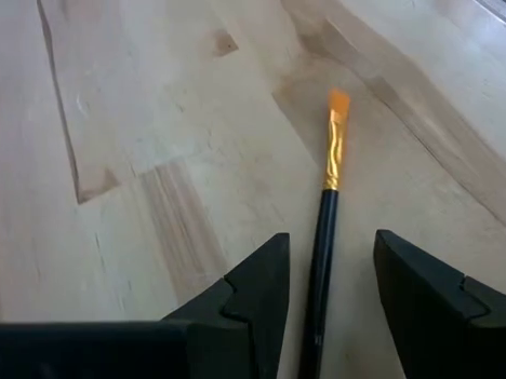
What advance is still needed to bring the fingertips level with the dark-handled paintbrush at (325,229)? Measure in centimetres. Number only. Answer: 1.0
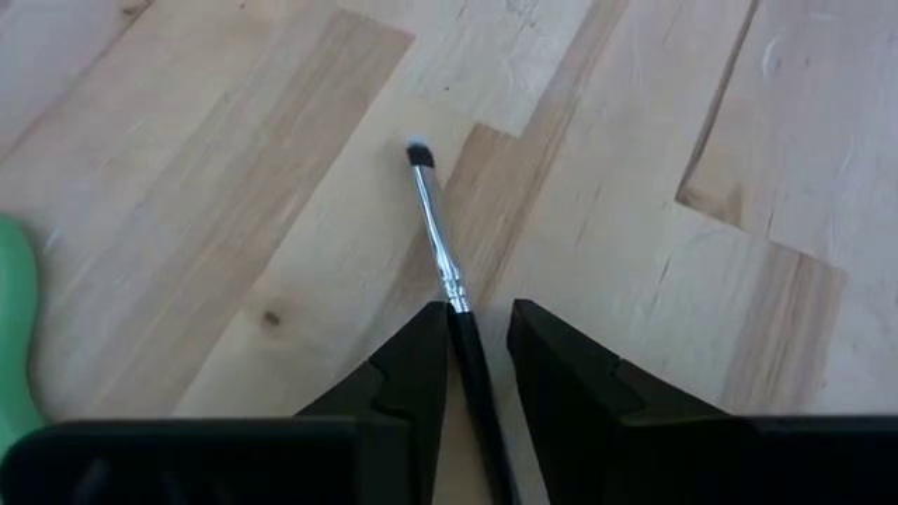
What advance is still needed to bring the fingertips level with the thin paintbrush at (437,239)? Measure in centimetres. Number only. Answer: 1.3
